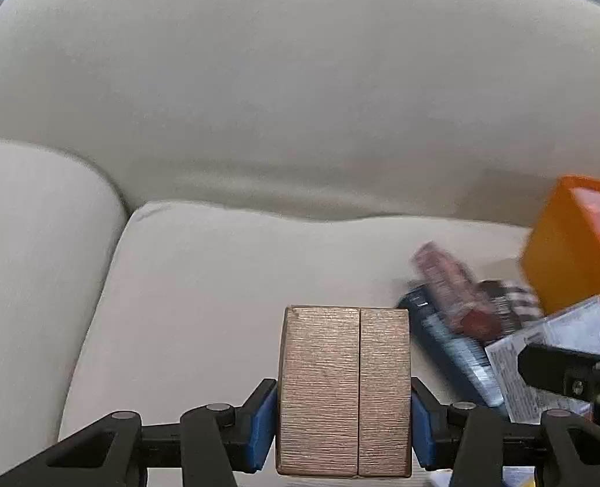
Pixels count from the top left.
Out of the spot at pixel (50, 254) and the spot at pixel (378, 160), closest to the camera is the spot at pixel (50, 254).
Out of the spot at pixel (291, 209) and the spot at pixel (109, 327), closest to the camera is the spot at pixel (109, 327).
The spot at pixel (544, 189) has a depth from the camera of 47 cm.
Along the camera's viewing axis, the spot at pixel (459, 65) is 42 cm out.
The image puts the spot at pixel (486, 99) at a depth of 43 cm.
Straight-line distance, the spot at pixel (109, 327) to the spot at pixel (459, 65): 44 cm.
